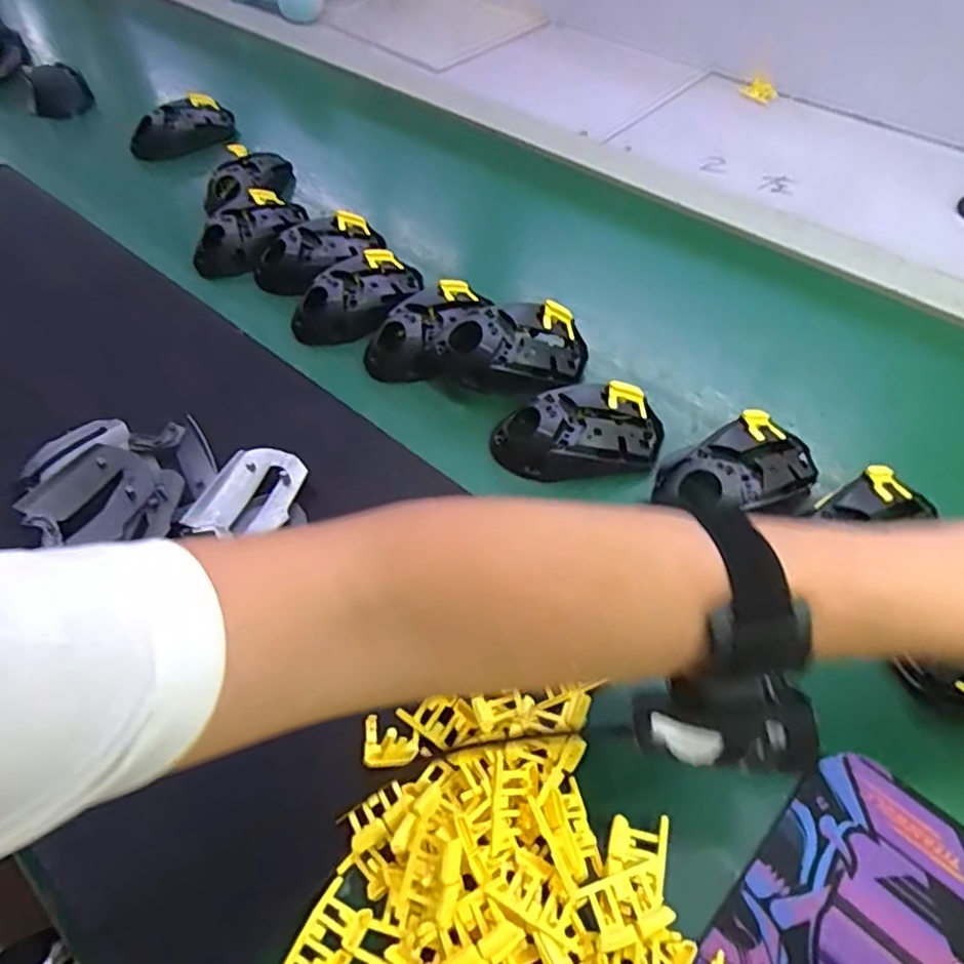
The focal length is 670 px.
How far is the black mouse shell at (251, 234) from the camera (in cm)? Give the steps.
Edge pixels: (198, 273), (280, 198)
Physical size ≈ 10.3 cm
Size in the image = √((280 − 198)² + (273 − 198)²) = 111 px
Depth = focal length × physical size / size in the image = 670 × 10.3 / 111 = 62.2 cm
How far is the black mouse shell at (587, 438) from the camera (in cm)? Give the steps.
Edge pixels: (488, 442), (662, 424)
Physical size ≈ 12.1 cm
Size in the image = √((662 − 488)² + (442 − 424)²) = 175 px
Depth = focal length × physical size / size in the image = 670 × 12.1 / 175 = 46.3 cm
